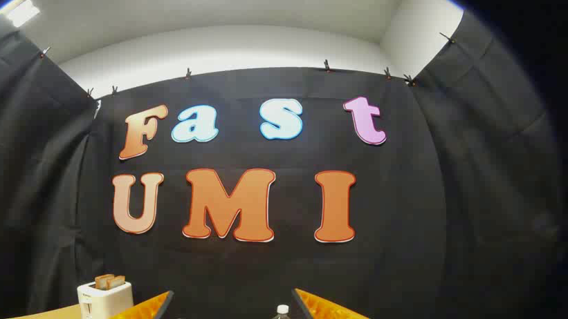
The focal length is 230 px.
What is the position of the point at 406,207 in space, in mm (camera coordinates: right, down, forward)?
(499, 184, 793)

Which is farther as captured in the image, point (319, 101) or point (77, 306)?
point (319, 101)

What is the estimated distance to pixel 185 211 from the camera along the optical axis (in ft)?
2.496

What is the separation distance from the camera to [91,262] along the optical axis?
0.648 meters

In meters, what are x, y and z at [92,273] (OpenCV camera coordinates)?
(-0.856, 0.566, 0.623)

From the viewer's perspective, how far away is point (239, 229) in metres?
0.738

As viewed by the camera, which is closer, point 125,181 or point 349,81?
point 125,181

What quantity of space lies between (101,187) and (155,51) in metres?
1.141

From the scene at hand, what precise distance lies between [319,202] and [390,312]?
23.56 inches

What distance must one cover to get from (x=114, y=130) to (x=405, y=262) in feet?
4.924

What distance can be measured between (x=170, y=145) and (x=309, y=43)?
1062 millimetres

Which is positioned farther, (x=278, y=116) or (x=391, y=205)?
(x=278, y=116)

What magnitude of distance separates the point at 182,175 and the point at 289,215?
45.1 cm

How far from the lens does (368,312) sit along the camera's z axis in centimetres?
62.4

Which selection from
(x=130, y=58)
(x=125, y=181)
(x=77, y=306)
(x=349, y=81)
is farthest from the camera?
(x=130, y=58)

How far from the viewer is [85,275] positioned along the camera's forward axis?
59.7cm

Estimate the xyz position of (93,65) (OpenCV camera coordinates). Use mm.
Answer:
(-1483, -1067, 1265)

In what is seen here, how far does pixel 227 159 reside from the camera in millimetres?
850

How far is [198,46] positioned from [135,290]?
5.218ft

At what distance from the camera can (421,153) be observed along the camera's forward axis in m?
0.895

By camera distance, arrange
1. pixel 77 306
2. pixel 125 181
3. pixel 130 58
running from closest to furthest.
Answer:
pixel 77 306 < pixel 125 181 < pixel 130 58

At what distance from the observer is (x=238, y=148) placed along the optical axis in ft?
2.856

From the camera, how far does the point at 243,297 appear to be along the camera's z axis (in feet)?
2.091
